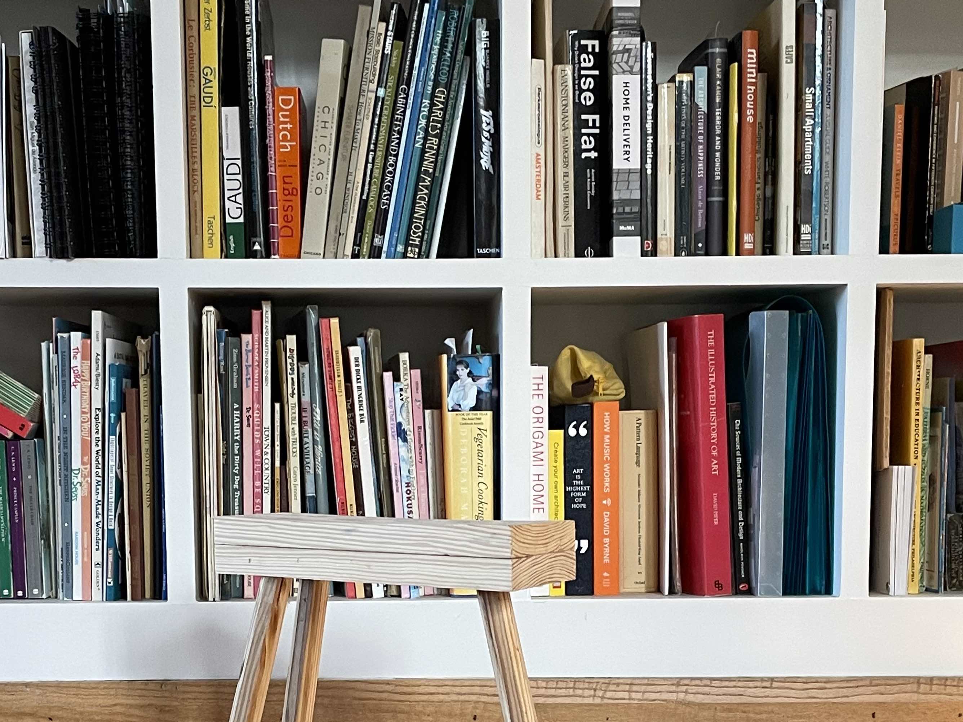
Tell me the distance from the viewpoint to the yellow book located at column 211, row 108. 6.0ft
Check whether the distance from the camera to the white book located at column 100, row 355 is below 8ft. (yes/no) yes
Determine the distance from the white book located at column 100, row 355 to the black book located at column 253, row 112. 1.0ft
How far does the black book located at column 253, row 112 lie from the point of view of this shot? 6.0ft
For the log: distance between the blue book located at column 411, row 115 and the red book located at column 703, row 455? 1.5ft
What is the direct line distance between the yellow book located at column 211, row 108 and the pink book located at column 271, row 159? 0.3ft
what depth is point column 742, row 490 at 6.2ft
